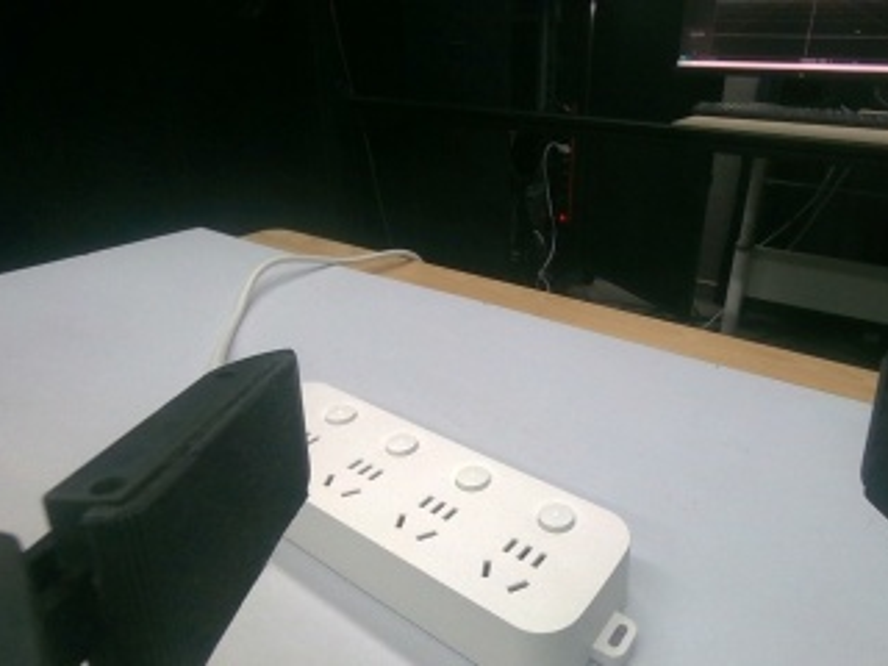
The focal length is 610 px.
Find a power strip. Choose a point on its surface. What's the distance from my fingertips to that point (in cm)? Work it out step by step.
Where the fingertips would meet: pixel (563, 368), depth: about 11.2 cm
Power strip: pixel (478, 548), depth: about 22.5 cm
Forward = object depth - fingertip depth = 22.5 - 11.2 = 11.3 cm
Right of the fingertips: about -2.3 cm
Down from the fingertips: about 7.4 cm
Distance = sqrt(forward^2 + right^2 + down^2) = sqrt(11.3^2 + (-2.3)^2 + 7.4^2) = 13.7 cm
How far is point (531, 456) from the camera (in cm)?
33.0
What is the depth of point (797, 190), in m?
1.89
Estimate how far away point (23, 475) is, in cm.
29.8
